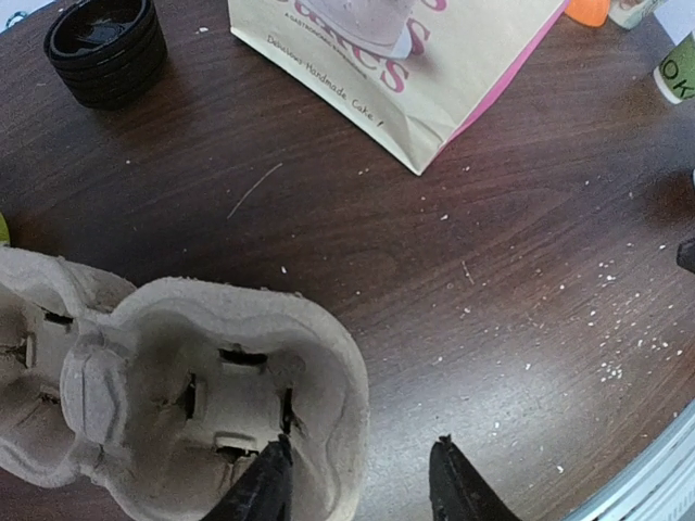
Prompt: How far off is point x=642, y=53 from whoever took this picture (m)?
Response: 0.36

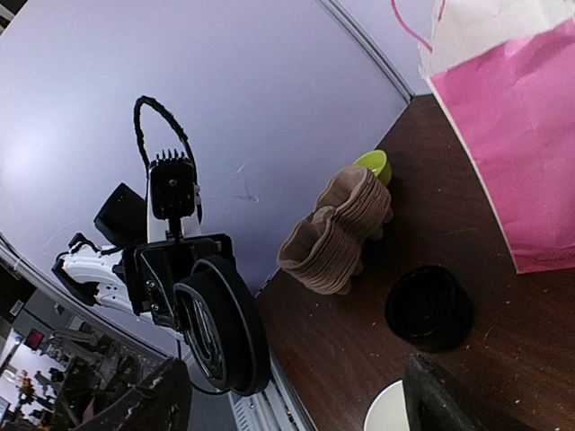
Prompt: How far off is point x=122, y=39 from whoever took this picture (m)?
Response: 0.53

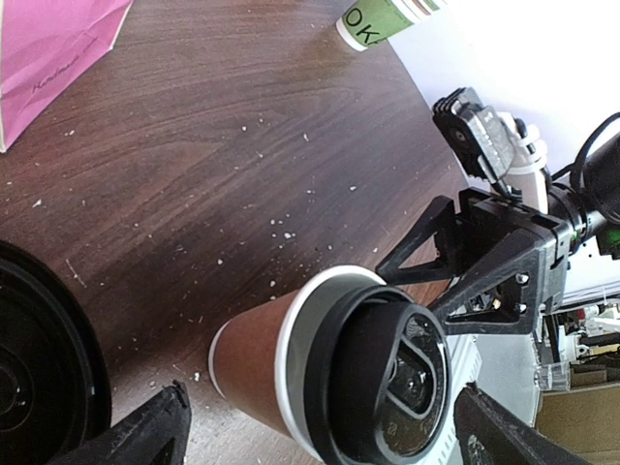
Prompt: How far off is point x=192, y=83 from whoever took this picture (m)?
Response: 0.22

